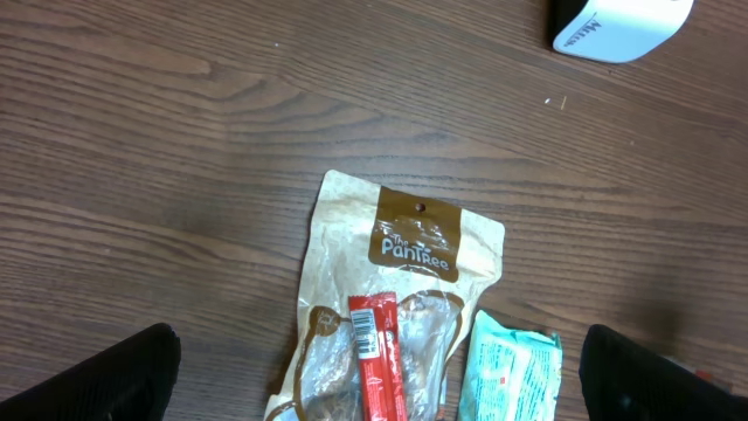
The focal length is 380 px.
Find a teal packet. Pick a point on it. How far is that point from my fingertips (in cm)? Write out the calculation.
Where the fingertips would meet: at (372, 346), depth ≈ 9.5 cm
Teal packet: at (512, 373), depth ≈ 28.8 cm
Ahead = object depth − fingertip depth = 28.8 − 9.5 = 19.3 cm
Right of the fingertips ≈ 10.5 cm
Down from the fingertips ≈ 9.0 cm
Straight-line distance = √(ahead² + right² + down²) = √(19.3² + 10.5² + 9.0²) = 23.7 cm
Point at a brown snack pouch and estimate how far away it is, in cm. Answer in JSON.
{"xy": [399, 243], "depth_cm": 27.3}
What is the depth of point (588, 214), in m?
0.339
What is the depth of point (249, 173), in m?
0.274
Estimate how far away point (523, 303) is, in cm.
32.2
